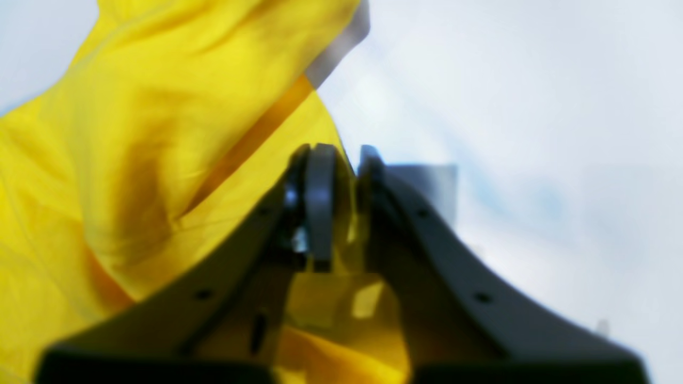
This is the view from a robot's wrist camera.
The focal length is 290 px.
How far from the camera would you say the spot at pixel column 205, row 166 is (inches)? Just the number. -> 4.7
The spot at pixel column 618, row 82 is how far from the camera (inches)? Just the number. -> 4.0
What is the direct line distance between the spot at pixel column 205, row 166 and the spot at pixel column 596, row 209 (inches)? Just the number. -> 6.0
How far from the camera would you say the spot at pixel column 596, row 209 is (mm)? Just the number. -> 108
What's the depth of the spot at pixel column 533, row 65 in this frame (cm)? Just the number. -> 10.4
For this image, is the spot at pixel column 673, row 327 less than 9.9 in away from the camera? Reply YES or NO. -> YES.
